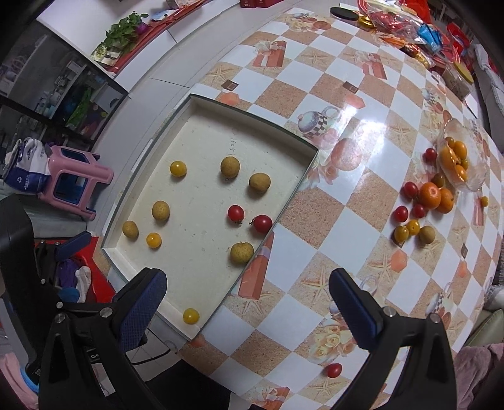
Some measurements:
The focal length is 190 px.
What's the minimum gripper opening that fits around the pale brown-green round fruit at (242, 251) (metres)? 0.027m
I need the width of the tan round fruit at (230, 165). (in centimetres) 2.4cm
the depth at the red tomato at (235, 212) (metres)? 0.229m
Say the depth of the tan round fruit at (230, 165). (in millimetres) 229mm
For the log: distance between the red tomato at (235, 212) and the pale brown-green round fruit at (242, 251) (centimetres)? 4.6cm
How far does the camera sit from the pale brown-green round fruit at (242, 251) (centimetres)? 21.8cm
